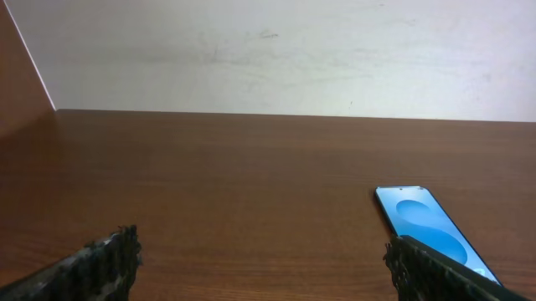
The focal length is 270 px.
**Give the distance from the end effector fingertips to the phone. Report lengths in cm.**
30.3

